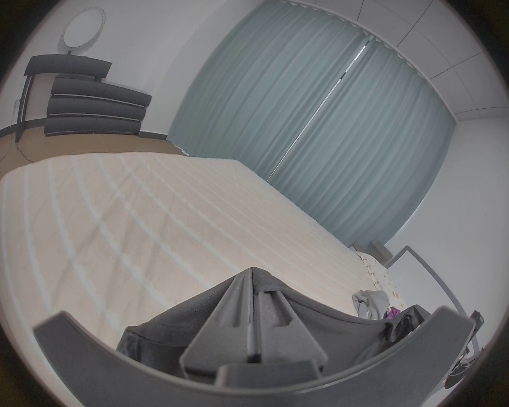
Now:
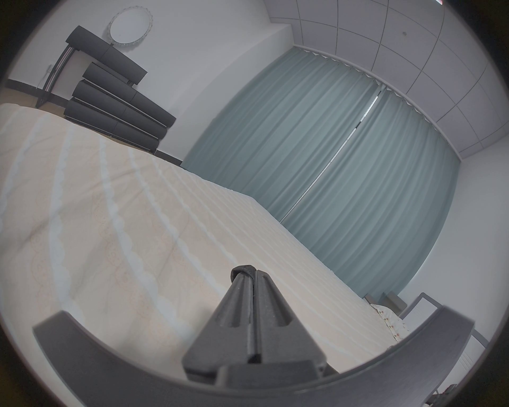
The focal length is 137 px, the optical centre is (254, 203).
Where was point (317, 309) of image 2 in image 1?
[277, 250]
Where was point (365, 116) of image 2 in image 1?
[351, 66]
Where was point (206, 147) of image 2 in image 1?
[187, 116]
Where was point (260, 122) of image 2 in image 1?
[237, 82]
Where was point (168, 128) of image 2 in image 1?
[146, 108]
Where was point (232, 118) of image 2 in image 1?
[209, 82]
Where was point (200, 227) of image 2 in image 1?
[183, 201]
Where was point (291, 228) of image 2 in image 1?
[279, 184]
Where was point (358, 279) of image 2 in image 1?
[345, 227]
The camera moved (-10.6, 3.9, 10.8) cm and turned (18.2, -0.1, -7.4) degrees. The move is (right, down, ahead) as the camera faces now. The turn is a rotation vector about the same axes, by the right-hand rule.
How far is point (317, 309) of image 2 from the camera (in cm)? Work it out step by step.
In image 1: (277, 250)
Lens distortion: too large to triangulate
Depth by eye ≈ 27.0 cm
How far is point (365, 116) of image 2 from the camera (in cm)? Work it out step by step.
In image 1: (351, 66)
Lens distortion: too large to triangulate
Depth by eye ≈ 115.8 cm
